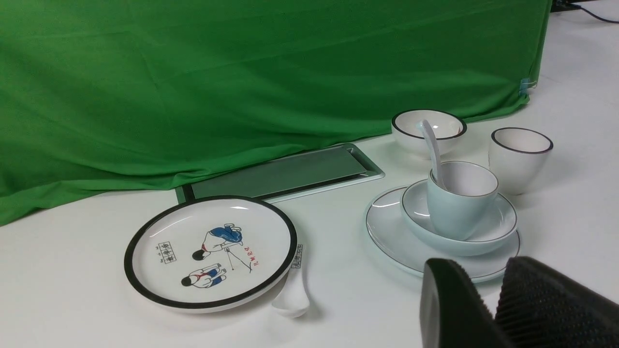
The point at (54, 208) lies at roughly 59.5cm from the camera.
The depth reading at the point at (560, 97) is 92.1cm.
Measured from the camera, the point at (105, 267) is 49.9cm away.
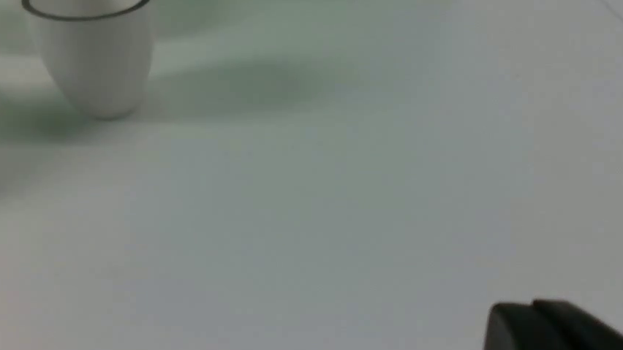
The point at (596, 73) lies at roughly 50.1cm from the camera.
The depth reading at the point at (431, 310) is 31.2cm.
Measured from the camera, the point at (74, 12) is 42.1cm away.
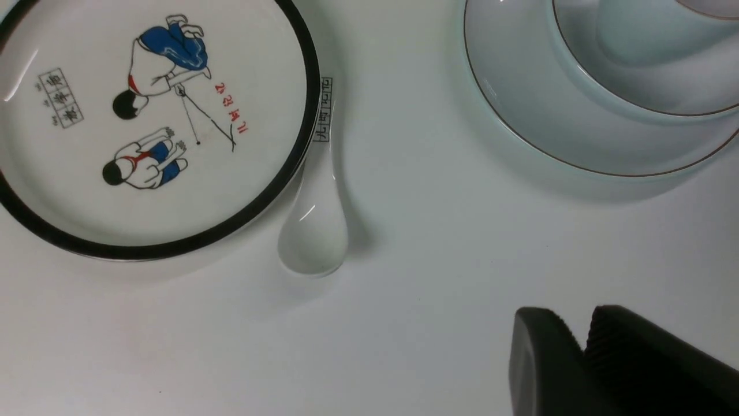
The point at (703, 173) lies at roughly 31.0cm from the camera.
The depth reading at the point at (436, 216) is 29.9cm.
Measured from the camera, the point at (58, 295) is 28.4cm away.
